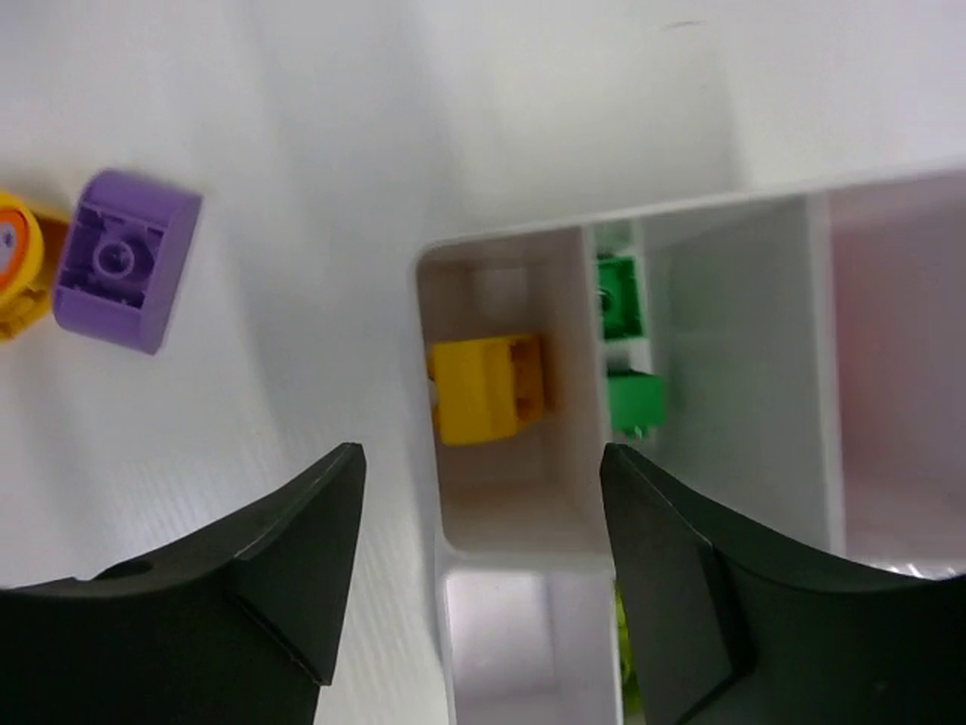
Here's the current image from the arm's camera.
> Starting from the middle of the photo, should the arm slide right or left to touch the purple brick at column 127, row 260?
Left.
> If the camera pans steadily, which direction, right or left, makes the purple brick at column 127, row 260 drop out of view soonest?
Right.
